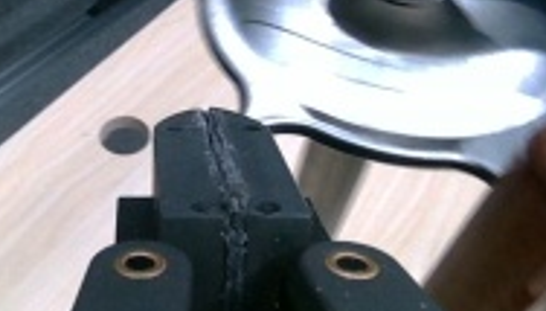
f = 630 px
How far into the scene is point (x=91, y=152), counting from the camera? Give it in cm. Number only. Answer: 58.7
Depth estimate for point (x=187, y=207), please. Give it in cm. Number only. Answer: 8.4
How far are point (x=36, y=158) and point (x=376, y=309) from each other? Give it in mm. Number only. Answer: 554
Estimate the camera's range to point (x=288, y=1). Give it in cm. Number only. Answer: 14.8
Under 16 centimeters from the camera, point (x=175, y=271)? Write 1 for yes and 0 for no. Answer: 1
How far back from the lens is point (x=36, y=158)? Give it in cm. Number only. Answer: 57.1
